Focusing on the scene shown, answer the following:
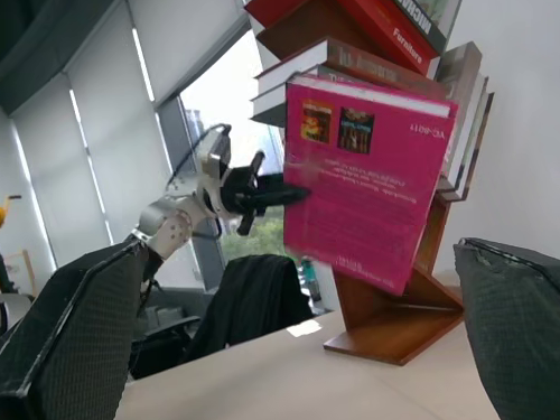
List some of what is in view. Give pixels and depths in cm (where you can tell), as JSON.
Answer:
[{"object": "pink book", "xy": [366, 185], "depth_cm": 46.5}, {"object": "wooden bookshelf", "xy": [400, 308]}]

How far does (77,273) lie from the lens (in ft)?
0.24

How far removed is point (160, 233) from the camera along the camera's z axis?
55.2 cm

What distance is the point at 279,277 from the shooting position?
1248 mm

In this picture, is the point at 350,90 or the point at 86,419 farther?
the point at 350,90

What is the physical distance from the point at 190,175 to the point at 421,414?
0.39m

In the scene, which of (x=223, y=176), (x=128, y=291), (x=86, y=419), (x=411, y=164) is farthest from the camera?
(x=223, y=176)

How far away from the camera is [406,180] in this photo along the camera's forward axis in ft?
1.44

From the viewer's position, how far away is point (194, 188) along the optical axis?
1.857 ft

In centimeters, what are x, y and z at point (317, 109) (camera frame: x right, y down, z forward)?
(3.9, -10.5, 46.0)

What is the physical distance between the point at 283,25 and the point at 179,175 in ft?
0.81

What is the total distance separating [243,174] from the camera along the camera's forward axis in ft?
1.81

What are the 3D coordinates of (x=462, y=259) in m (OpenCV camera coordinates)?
(0.040, 0.011, 0.099)

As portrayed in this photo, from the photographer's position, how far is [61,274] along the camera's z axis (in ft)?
0.24

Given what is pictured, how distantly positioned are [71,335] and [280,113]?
0.51 m

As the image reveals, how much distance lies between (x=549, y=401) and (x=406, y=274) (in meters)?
0.42

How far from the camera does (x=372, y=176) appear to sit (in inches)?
17.98

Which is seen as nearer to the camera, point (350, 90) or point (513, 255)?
point (513, 255)
